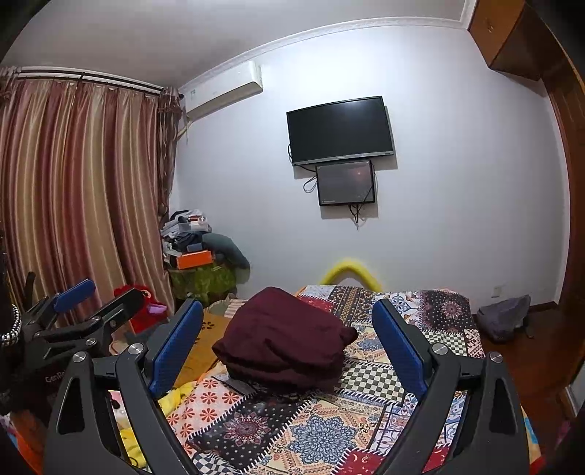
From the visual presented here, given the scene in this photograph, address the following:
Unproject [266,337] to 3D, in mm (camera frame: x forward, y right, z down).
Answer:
(443, -40, 200)

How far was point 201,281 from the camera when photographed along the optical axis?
5.325 ft

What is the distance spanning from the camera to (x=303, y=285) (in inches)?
70.40

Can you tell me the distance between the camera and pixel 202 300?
163.1cm

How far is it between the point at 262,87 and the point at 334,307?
178.7 centimetres

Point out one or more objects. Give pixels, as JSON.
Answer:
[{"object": "grey bag", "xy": [506, 318]}]

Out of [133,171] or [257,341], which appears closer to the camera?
[257,341]

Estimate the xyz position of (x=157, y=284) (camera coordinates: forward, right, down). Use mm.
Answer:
(1654, -1078, 353)

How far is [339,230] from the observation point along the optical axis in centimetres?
159.1

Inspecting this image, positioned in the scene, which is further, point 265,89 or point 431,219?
point 265,89

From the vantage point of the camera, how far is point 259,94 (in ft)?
5.303

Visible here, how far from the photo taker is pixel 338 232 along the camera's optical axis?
1.596m

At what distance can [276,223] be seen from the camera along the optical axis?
1.779 m

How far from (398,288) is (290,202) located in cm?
104.6

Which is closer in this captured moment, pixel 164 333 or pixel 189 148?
pixel 164 333

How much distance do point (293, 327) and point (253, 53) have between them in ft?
7.231

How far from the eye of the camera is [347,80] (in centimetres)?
131.5

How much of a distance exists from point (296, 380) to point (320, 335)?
4.57 inches
